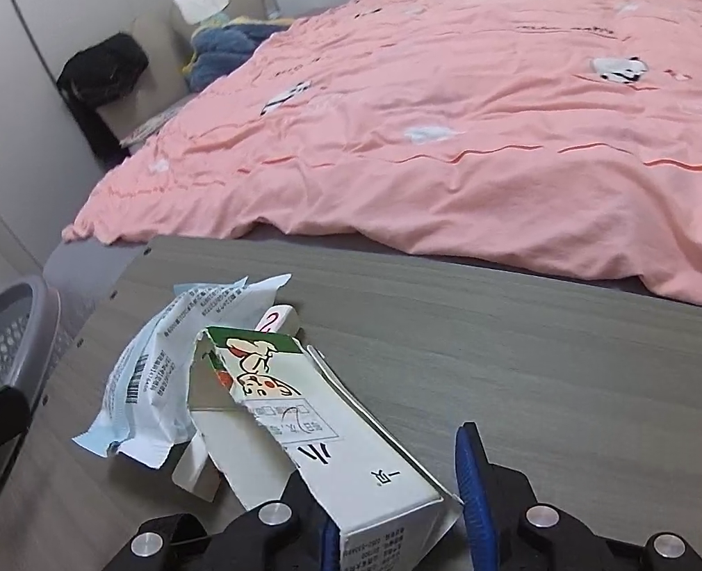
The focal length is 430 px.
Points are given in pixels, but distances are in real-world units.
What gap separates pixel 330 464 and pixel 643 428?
9.9cm

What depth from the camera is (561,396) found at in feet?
0.413

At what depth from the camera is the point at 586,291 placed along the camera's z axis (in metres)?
0.149

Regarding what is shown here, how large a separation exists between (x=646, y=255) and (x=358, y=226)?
0.253m

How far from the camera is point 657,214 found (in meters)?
0.270

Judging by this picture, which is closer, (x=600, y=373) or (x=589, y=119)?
(x=600, y=373)

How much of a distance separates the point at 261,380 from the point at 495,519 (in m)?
0.067

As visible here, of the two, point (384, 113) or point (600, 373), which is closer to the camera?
point (600, 373)

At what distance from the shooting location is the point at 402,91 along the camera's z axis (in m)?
0.564

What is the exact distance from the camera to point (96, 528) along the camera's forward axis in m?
0.151

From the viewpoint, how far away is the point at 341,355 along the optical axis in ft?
0.557

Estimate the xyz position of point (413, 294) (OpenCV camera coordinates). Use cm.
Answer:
(2.6, 0.4, 17.8)

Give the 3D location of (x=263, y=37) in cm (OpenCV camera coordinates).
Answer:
(-35.4, -92.6, 137.9)

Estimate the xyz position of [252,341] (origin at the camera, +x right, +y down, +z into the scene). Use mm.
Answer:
(-29, 16, 124)

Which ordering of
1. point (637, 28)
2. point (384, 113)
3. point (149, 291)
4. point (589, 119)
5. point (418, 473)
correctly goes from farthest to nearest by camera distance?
point (637, 28), point (384, 113), point (589, 119), point (149, 291), point (418, 473)

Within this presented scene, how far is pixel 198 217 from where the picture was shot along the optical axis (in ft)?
1.834

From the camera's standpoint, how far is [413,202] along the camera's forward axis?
394mm

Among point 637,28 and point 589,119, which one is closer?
point 589,119

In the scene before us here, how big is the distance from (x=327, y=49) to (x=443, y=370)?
3.268 ft

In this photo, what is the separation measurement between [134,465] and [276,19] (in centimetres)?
274.8

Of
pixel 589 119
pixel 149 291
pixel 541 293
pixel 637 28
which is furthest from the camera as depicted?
pixel 637 28

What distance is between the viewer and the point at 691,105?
0.358 metres

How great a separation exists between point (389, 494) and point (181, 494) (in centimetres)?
11.0
